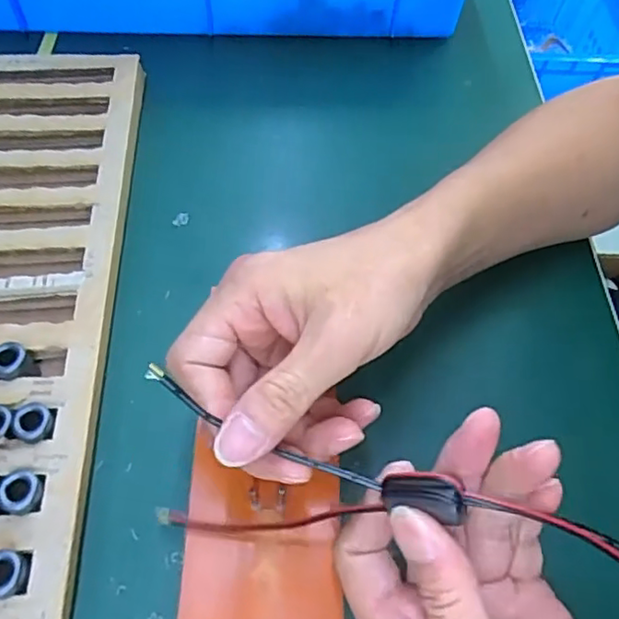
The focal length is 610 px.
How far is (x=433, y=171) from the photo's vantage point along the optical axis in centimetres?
43.6

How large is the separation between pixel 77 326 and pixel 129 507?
0.095 metres

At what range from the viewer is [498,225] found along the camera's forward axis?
32.3 centimetres

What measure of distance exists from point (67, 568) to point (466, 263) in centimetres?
23.2

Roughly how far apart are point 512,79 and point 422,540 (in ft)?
1.157

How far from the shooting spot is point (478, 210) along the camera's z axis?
30.6 cm

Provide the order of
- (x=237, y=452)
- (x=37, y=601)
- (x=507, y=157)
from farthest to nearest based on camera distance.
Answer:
(x=507, y=157) → (x=37, y=601) → (x=237, y=452)

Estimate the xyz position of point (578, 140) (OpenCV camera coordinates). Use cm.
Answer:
(15.7, -9.9, 34.4)

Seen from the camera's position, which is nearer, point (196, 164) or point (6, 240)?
point (6, 240)

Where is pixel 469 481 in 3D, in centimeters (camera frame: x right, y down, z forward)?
(6.2, 6.5, 24.9)

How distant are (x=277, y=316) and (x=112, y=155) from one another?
195 mm

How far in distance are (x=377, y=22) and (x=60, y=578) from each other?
420mm

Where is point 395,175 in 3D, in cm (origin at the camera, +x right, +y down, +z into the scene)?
(6.3, -10.0, 43.6)

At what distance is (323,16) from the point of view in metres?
0.451

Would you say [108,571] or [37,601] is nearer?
[37,601]

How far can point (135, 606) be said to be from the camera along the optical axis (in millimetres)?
295

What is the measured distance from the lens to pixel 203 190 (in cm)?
40.5

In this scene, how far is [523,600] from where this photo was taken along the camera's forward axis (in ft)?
0.865

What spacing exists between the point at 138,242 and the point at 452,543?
0.243 metres

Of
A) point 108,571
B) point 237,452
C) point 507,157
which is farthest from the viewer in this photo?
point 507,157

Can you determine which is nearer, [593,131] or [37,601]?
[37,601]

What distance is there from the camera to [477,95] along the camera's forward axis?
0.452 meters

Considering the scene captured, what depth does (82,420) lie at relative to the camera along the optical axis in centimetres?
30.7
